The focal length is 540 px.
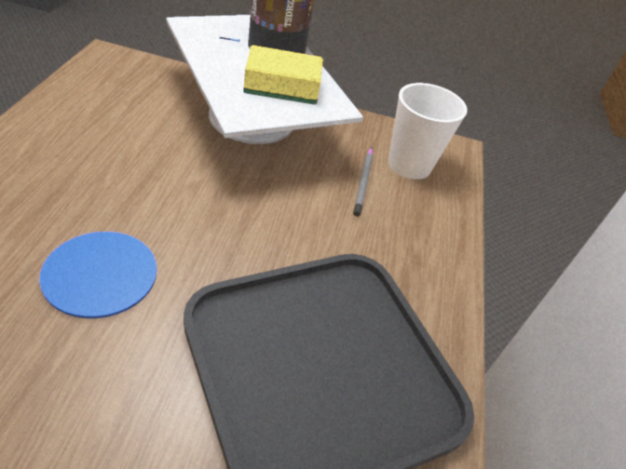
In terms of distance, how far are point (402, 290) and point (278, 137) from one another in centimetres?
26.6

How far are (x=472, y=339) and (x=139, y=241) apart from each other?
341 mm

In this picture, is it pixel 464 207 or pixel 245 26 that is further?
pixel 245 26

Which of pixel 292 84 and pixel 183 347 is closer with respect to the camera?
pixel 183 347

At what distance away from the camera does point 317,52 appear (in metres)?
2.453

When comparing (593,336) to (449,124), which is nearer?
(449,124)

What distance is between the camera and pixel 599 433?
2.243 feet

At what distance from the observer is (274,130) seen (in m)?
0.576

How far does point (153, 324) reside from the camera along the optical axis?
47.3 centimetres

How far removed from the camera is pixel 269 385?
1.467 ft

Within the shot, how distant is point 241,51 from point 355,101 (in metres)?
1.586

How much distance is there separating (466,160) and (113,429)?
54.6 cm

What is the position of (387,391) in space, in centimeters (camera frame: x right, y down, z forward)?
(6.4, 13.5, 46.2)

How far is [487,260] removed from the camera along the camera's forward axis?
5.501 ft

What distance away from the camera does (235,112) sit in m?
0.579

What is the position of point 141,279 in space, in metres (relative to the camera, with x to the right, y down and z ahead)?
(-0.161, 0.042, 0.500)

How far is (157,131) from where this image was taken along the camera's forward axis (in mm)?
665
